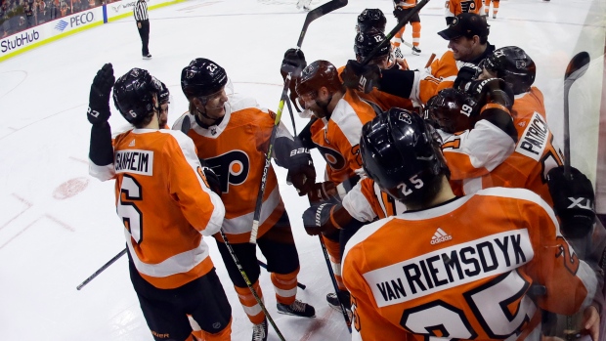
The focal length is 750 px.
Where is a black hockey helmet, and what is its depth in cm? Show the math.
Pixel: (403, 155)
Edges: (378, 115), (430, 198)
Size in pixels = sqrt((430 - 378)**2 + (198 - 115)**2) = 98 px
True size ~ 31.2 cm
Depth = focal length * true size / size in pixels = 750 * 31.2 / 98 = 238.8 cm
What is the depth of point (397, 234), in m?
2.40
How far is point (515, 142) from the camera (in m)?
2.58
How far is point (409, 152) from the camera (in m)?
2.37
